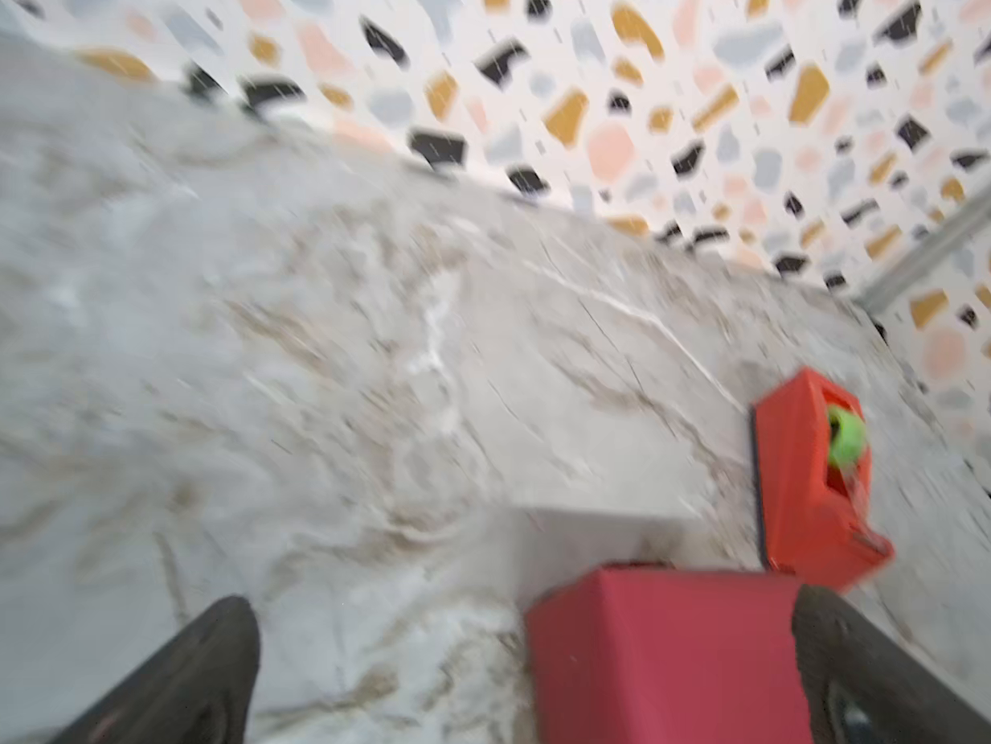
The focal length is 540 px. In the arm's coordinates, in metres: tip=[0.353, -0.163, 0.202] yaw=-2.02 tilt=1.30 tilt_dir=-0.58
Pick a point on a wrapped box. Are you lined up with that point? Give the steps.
Wrapped box: at (669, 672)
Going straight down, the gripper lands: below the picture
Error right in the picture ≈ 0.117 m
Error up in the picture ≈ 0.032 m
Picture right, in the arm's axes = (cos(yaw), sin(yaw)) = (cos(-2.02), sin(-2.02)) = (-0.434, -0.901)
Picture up, in the arm's axes = (-sin(yaw), cos(yaw)) = (0.901, -0.434)
Move = error right × picture right + error up × picture up = 0.117 × (-0.434, -0.901) + 0.032 × (0.901, -0.434) = (-0.022, -0.119) m
New position = tip + move = (0.353, -0.163) + (-0.022, -0.119) = (0.331, -0.282) m
Length of the move = √((-0.022)² + (-0.119)²) = 0.121 m
Lined up (within 0.02 m)? 0.121 ≥ 0.02, so no
